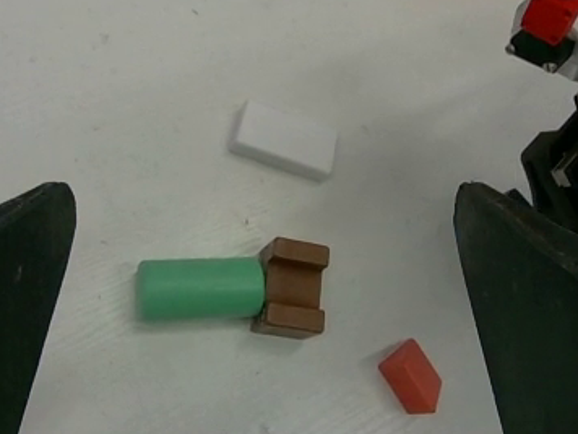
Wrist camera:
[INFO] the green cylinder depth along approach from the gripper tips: 6.0 centimetres.
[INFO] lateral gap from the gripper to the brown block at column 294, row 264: 1.0 centimetres right.
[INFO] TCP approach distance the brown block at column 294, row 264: 8.3 centimetres.
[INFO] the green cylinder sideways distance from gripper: 4.6 centimetres left.
